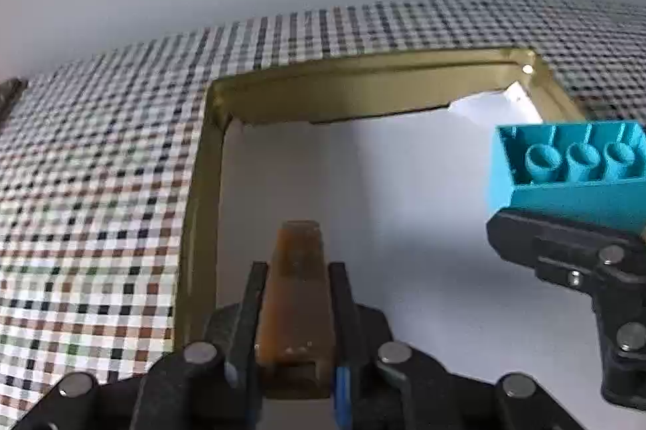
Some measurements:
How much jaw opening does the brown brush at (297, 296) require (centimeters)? 1.7 cm
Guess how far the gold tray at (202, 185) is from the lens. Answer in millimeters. 190 mm
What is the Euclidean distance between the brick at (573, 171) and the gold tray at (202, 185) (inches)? 6.3 in
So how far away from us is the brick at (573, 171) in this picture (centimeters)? 12.2 cm
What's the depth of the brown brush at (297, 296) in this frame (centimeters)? 10.2 cm
